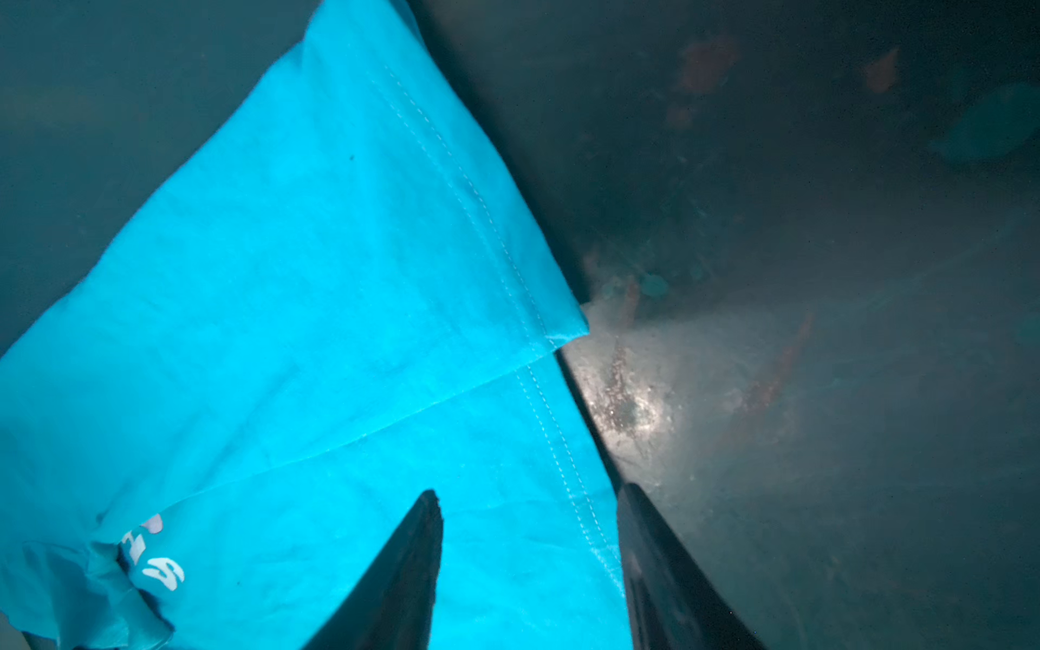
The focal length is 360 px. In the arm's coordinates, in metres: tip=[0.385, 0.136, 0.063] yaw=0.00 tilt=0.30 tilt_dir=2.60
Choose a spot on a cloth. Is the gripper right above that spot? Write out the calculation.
Cloth: pixel (323, 303)
Spot straight below the gripper: (549, 407)
Offset right in the picture ≈ -0.090 m
Offset up in the picture ≈ 0.034 m
Picture right, in the arm's axes = (cos(yaw), sin(yaw)) = (cos(0.00), sin(0.00)) = (1.000, 0.000)
Picture up, in the arm's axes = (-sin(yaw), cos(yaw)) = (0.000, 1.000)
Move = offset right × picture right + offset up × picture up = -0.090 × (1.000, 0.000) + 0.034 × (0.000, 1.000) = (-0.090, 0.034) m
Target = tip + move = (0.385, 0.136) + (-0.090, 0.034) = (0.295, 0.170) m
Length of the move = √((-0.090)² + 0.034²) = 0.096 m
Lined up (within 0.02 m)? 0.096 ≥ 0.02, so no
